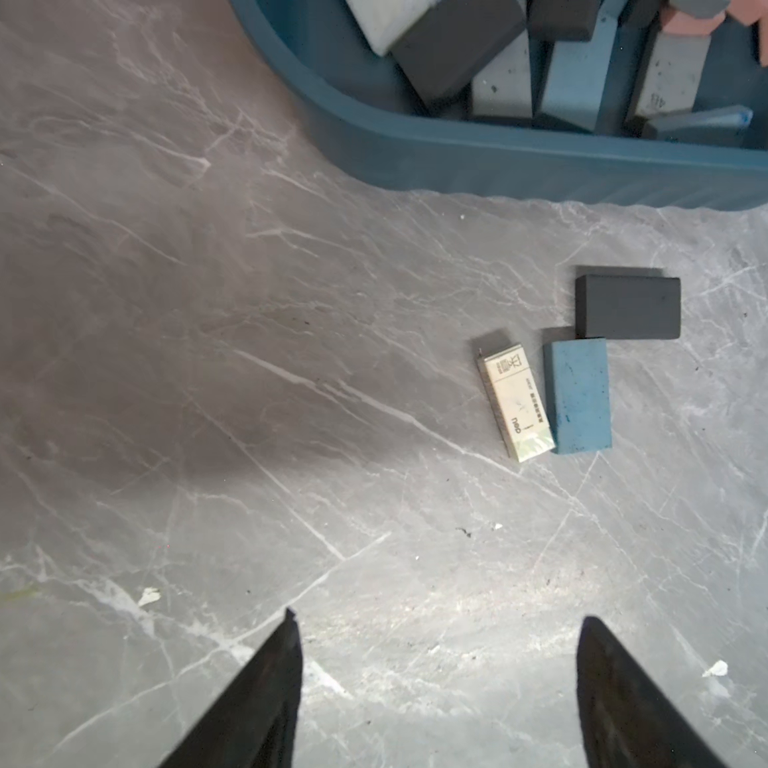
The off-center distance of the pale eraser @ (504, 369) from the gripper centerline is 24 millimeters right.
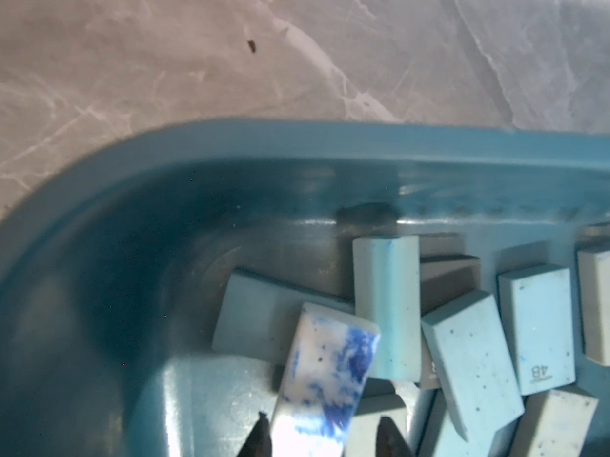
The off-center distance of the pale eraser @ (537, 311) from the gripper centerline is 80 millimeters right.
